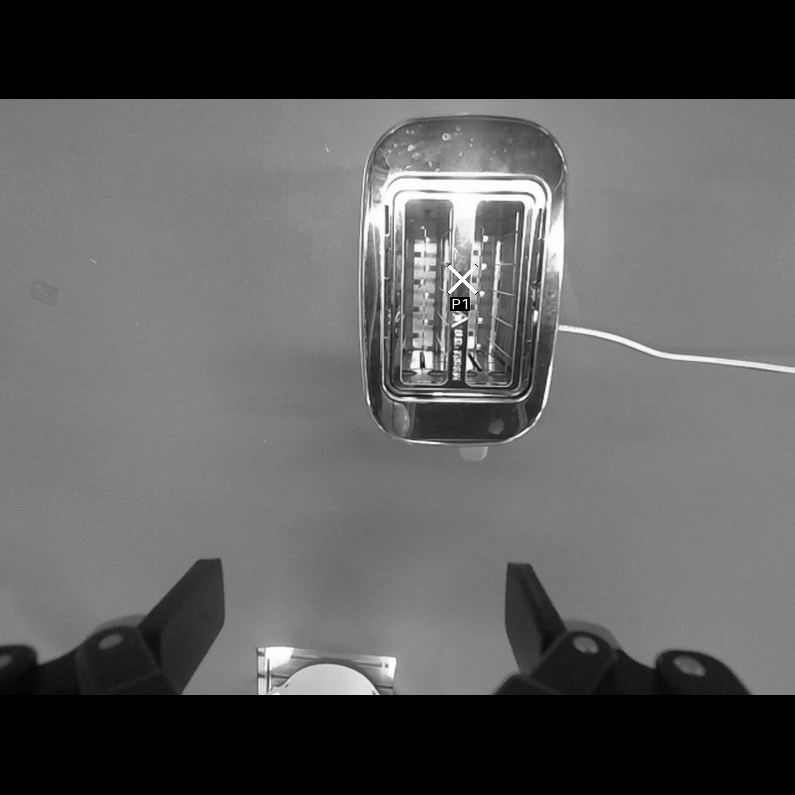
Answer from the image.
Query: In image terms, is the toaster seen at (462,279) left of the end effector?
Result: No
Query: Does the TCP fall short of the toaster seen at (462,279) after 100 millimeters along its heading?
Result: Yes
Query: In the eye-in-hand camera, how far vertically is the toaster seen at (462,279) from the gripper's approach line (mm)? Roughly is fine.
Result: That's 127 millimeters up, gripper frame.
